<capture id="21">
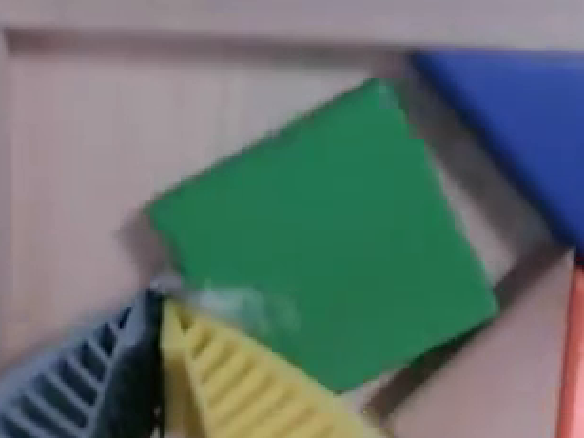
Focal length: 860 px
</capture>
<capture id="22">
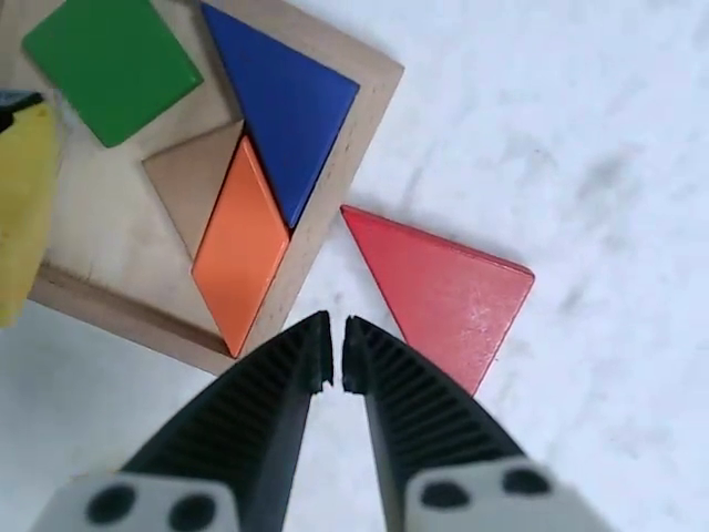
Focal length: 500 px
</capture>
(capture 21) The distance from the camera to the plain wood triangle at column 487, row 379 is 11.9 centimetres.
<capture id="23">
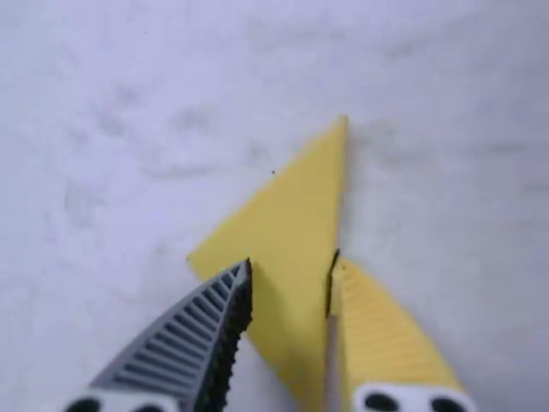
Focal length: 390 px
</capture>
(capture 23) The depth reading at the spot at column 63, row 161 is 15.5 centimetres.
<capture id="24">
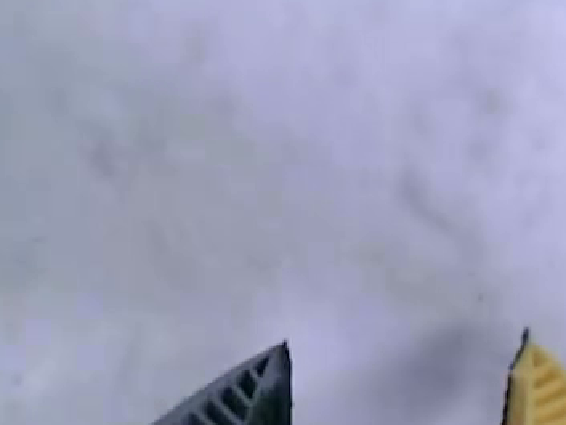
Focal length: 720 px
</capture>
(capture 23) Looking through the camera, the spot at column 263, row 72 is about 13.1 centimetres away.
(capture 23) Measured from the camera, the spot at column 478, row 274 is 12.4 centimetres away.
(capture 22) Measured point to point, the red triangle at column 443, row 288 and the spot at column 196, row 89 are 10.1 centimetres apart.
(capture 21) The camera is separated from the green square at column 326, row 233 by 11.6 centimetres.
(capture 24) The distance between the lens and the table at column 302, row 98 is 12.4 centimetres.
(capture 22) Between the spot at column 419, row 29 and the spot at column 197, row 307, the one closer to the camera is the spot at column 419, row 29.
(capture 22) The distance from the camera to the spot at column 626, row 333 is 18.6 centimetres.
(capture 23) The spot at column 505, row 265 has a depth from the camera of 12.2 centimetres.
